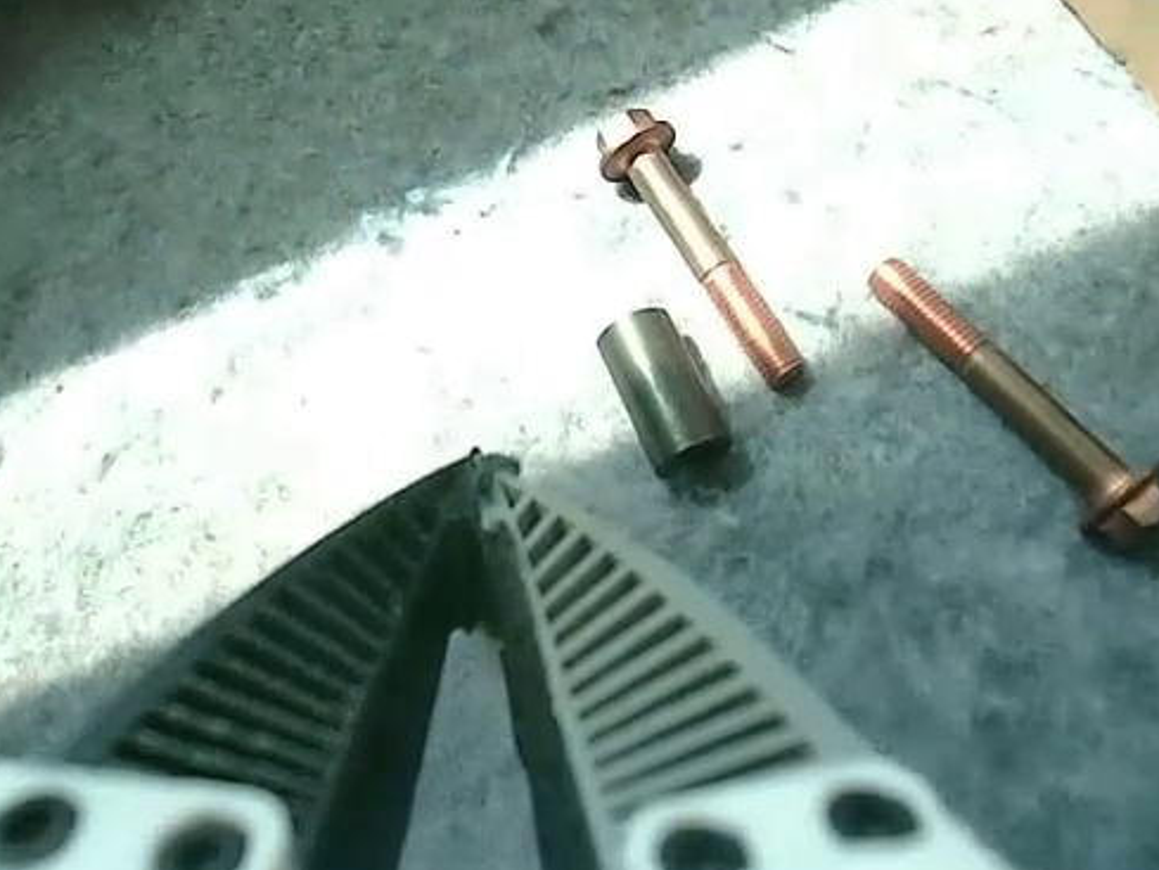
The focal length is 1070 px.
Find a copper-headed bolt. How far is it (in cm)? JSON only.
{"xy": [638, 145], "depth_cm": 25.2}
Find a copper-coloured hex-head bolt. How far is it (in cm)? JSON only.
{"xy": [1127, 506], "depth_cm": 20.1}
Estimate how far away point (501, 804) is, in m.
0.213
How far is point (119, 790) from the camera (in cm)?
7.5
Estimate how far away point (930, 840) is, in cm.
7.0
